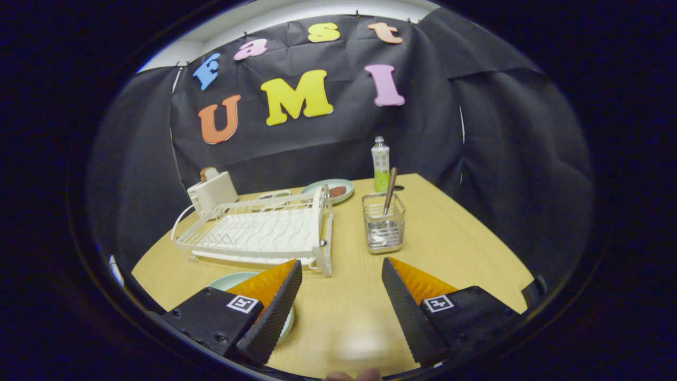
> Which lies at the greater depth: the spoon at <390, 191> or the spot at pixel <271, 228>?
the spot at pixel <271, 228>
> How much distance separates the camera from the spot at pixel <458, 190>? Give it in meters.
0.884m
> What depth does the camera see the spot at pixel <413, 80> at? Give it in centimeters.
66.1cm
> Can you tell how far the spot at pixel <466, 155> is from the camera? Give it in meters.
0.765m
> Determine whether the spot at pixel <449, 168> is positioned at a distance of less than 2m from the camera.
yes
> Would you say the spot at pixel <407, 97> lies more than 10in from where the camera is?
yes
